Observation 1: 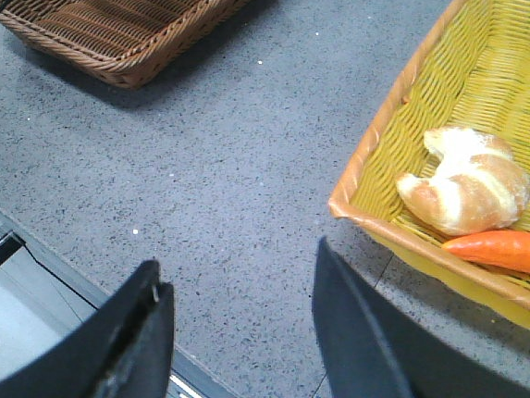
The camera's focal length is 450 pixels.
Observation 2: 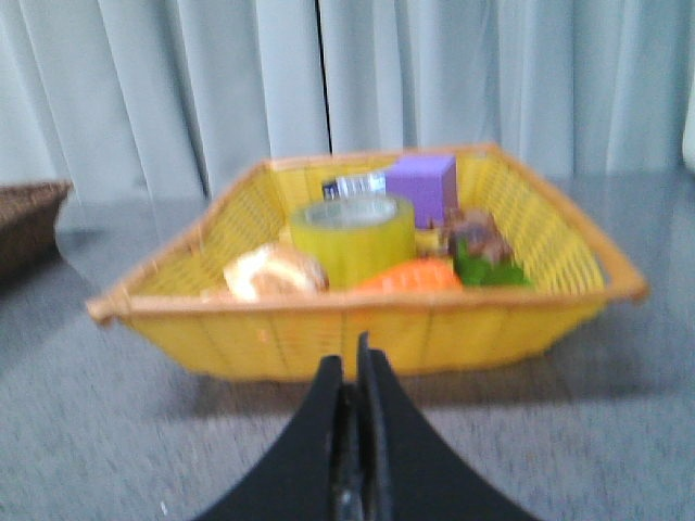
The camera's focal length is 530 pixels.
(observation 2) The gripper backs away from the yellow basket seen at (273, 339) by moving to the right.
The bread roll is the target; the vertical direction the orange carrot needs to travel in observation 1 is up.
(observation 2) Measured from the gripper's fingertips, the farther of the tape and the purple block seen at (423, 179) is the purple block.
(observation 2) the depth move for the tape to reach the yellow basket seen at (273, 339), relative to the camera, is closer
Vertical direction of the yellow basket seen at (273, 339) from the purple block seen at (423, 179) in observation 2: down
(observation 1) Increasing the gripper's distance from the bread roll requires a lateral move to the left.
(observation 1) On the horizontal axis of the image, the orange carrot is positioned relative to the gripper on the right.
